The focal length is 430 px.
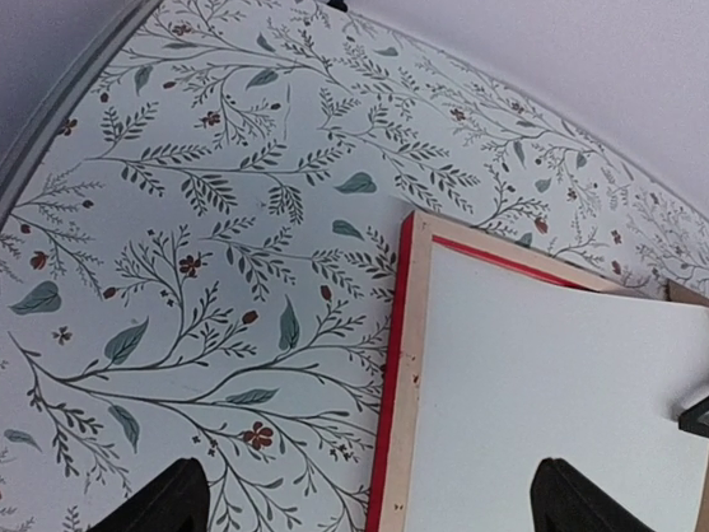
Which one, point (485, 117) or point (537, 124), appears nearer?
point (485, 117)

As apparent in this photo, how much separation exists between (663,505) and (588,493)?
332mm

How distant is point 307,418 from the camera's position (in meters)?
0.236

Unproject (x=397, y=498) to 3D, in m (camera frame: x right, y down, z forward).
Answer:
(0.023, 0.129, 0.217)

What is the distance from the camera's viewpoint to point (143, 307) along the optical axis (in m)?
0.228

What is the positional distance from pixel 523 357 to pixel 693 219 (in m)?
0.444

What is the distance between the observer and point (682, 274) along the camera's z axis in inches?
17.07

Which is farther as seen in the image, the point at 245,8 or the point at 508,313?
the point at 245,8

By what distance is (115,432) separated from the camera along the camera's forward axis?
0.197 metres

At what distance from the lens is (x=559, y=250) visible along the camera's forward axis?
0.361 meters

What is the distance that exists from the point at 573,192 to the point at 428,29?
0.232 metres

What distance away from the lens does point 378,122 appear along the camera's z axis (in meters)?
0.341

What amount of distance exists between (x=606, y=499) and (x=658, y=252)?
47.9cm

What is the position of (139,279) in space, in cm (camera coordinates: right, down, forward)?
(-12.6, 0.8, 23.3)

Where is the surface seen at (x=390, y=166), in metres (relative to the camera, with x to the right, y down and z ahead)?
(0.027, -0.077, 0.326)

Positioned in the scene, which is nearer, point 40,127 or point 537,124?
point 40,127

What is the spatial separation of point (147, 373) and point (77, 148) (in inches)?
6.29

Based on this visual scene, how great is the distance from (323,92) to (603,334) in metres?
0.311

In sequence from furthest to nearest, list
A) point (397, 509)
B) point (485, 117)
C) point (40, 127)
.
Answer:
point (485, 117), point (40, 127), point (397, 509)

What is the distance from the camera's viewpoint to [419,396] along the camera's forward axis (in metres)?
0.263

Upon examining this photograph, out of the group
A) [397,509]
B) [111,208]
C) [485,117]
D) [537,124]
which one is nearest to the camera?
[397,509]

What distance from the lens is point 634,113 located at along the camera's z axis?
1.435ft

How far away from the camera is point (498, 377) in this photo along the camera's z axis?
288 millimetres
